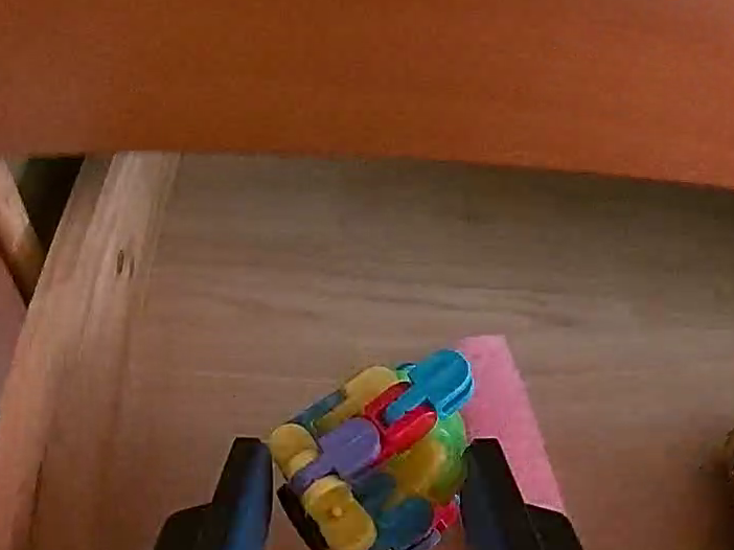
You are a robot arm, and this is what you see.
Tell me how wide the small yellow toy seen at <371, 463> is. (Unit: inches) about 1.5 inches
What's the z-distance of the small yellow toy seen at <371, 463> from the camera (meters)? about 0.117 meters
